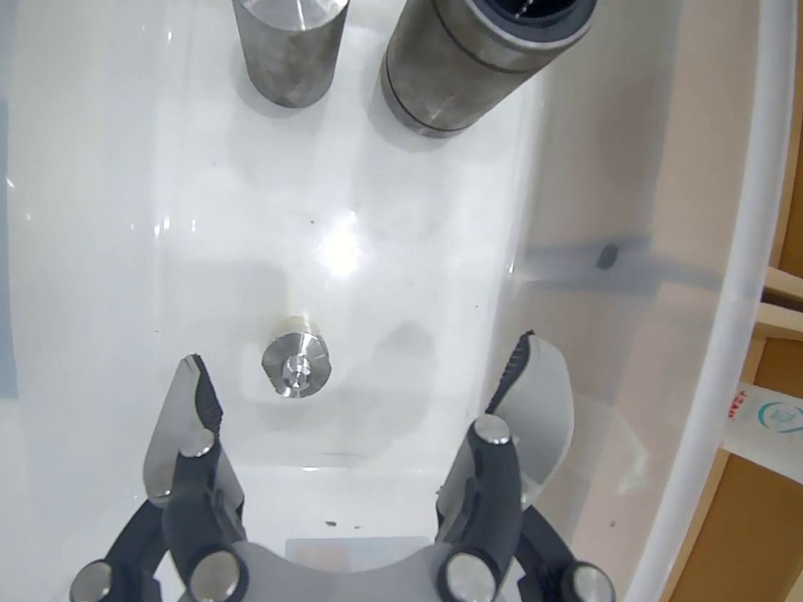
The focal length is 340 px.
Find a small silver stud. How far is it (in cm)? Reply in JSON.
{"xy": [297, 366], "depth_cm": 11.8}
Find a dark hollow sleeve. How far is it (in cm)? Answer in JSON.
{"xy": [475, 55], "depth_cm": 9.5}
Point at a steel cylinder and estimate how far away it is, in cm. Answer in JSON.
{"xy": [287, 41], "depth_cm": 10.3}
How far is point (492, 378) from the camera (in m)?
0.182
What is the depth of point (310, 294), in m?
0.165
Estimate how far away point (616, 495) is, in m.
0.112
